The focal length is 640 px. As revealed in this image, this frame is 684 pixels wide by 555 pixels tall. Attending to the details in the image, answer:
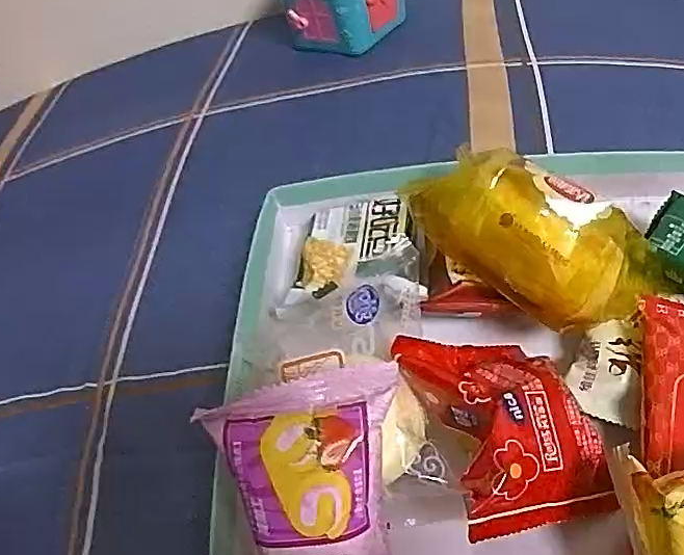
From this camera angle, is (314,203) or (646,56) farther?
(646,56)

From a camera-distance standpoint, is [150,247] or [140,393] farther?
[150,247]

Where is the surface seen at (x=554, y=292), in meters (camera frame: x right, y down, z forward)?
(0.078, 0.004, 0.229)

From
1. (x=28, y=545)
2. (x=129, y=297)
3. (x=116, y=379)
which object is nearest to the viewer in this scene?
(x=28, y=545)

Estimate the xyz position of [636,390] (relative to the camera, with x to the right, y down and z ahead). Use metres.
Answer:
(0.113, 0.041, 0.225)

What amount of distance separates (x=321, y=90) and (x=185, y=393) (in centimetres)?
24.4

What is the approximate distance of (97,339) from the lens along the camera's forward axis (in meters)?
0.347

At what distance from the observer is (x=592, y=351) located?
0.793ft

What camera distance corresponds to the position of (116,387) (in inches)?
12.60

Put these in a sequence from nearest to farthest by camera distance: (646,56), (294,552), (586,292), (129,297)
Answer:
(294,552), (586,292), (129,297), (646,56)

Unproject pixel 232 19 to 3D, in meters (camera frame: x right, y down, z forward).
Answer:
(-0.115, -0.248, 0.574)

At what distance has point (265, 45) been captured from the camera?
0.527m

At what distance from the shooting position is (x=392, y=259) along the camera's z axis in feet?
0.937

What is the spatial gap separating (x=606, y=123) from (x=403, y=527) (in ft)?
0.887

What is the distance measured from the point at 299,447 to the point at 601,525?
0.393ft

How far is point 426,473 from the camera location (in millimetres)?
218

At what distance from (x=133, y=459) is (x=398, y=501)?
0.133 m

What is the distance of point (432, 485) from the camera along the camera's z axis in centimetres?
22.0

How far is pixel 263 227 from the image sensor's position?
327 mm

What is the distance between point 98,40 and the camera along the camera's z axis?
587mm

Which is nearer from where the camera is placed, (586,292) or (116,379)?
(586,292)

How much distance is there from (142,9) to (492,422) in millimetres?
543

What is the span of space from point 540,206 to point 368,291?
71 millimetres
